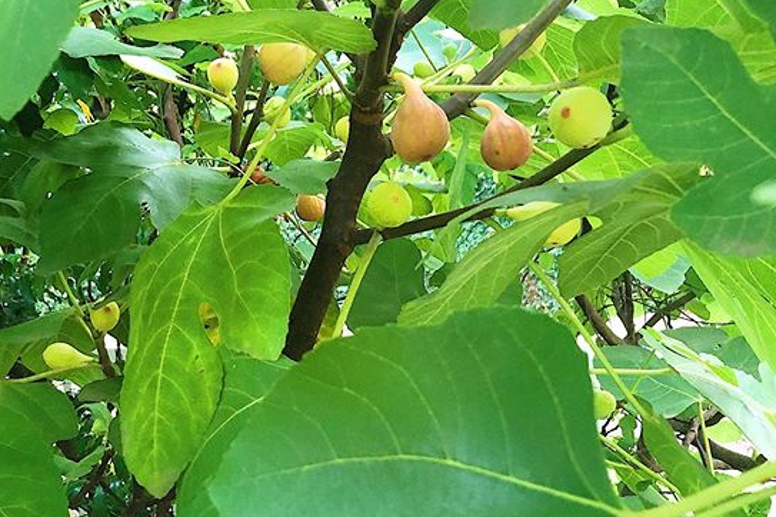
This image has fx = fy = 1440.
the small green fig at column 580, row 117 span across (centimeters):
3.5
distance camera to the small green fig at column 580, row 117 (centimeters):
80.6
